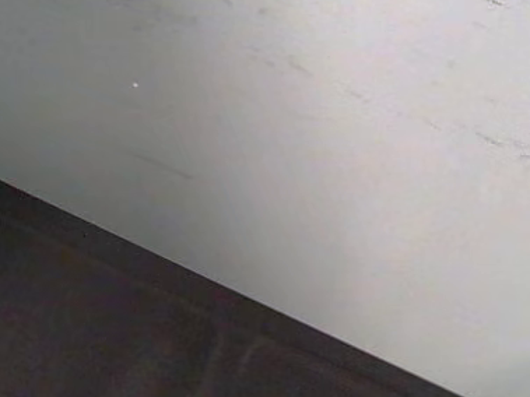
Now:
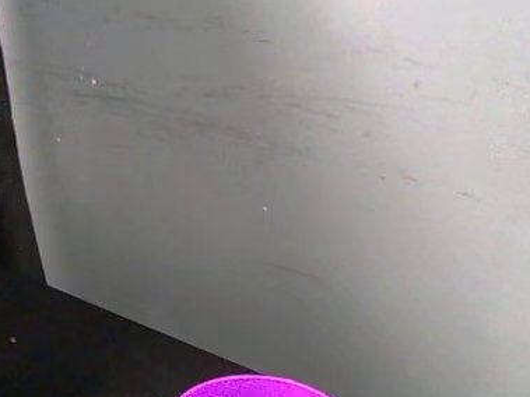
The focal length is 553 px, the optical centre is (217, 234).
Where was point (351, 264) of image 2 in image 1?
[221, 161]
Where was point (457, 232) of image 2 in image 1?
[337, 135]
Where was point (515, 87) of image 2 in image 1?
out of view
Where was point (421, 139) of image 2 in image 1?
[318, 24]
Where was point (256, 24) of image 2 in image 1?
out of view
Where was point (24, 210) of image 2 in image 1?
out of view
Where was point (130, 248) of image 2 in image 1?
out of view
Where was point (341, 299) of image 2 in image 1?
[204, 201]
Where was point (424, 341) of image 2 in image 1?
[283, 254]
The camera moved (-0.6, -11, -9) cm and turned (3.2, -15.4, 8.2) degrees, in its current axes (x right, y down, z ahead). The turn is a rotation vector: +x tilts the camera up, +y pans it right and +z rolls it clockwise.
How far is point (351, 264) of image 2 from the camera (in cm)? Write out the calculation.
In image 1: (221, 161)
Lens distortion: small
With the camera's turn undone = (221, 161) rotated by (-3.2, 15.4, -8.2) degrees = (364, 179)
Disparity in y = 179 - 264 = -85 px
Pixels from centre = 179 - 234 = -55 px
Depth = (focal length · move down - pixels from centre · move ahead) / disparity = (553 · (-11) - (-55) · (-9)) / (-85) = (-6083 - 495) / (-85) = -6578 / (-85) = 77.4 cm
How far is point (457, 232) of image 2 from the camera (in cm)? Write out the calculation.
In image 1: (337, 135)
Lens distortion: small
With the camera's turn undone = (337, 135) rotated by (-3.2, 15.4, -8.2) degrees = (489, 130)
Disparity in y = 130 - 232 = -102 px
Pixels from centre = 130 - 234 = -104 px
Depth = (focal length · move down - pixels from centre · move ahead) / disparity = (553 · (-11) - (-104) · (-9)) / (-102) = (-6083 - 936) / (-102) = -7019 / (-102) = 68.8 cm
